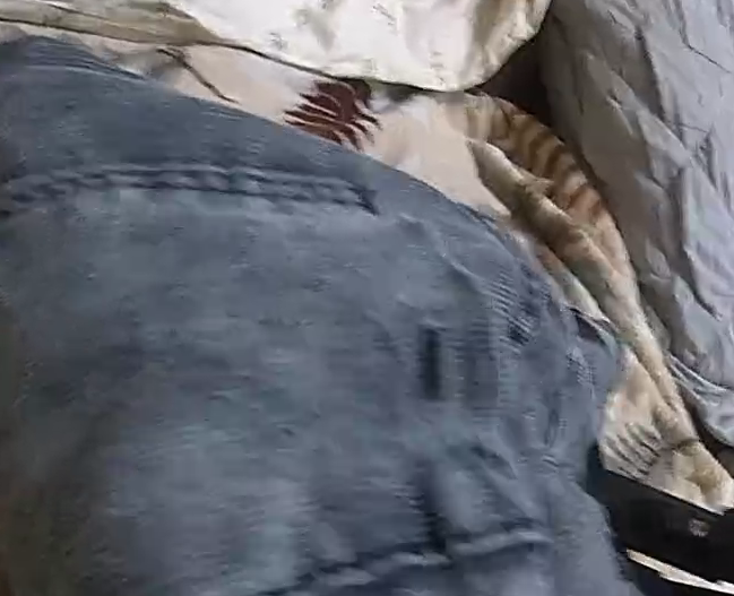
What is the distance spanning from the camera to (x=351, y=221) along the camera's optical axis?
0.135 meters

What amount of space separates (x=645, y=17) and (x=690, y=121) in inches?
3.66

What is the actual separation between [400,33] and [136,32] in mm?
206

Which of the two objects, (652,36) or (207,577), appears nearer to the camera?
(207,577)

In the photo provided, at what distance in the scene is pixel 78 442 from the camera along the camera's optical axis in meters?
0.089

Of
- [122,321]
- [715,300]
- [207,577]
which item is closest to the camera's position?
[207,577]

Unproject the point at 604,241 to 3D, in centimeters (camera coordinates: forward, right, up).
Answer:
(47.5, 16.9, 4.7)

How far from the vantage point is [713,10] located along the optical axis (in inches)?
21.11

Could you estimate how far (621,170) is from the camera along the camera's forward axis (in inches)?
19.25

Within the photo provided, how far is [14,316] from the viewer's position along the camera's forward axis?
0.102 m

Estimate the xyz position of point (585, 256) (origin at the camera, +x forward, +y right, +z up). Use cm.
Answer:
(45.8, 14.8, 3.4)

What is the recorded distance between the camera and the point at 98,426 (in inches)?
3.53

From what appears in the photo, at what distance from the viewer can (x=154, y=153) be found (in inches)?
4.94

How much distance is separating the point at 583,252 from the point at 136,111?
1.243 ft

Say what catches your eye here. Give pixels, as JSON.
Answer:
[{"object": "pants", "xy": [265, 437]}]

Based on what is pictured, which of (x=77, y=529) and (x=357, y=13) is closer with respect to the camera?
(x=77, y=529)

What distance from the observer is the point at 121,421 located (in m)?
0.090

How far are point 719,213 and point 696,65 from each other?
13.1 cm
